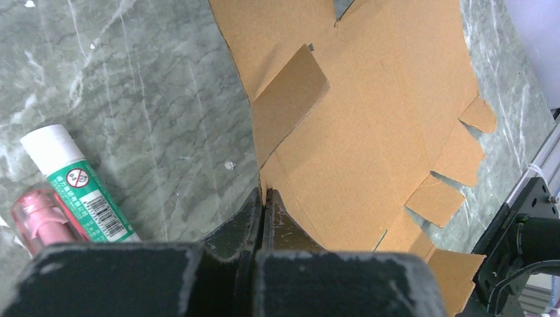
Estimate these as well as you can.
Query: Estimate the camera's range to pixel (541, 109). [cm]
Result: 42.6 centimetres
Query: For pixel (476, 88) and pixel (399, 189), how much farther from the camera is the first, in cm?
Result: 7.5 centimetres
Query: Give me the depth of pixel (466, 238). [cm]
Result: 30.8 centimetres
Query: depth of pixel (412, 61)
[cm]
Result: 25.5 centimetres
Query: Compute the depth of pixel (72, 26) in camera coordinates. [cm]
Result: 16.7 centimetres
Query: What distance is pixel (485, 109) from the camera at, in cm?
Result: 34.1 centimetres
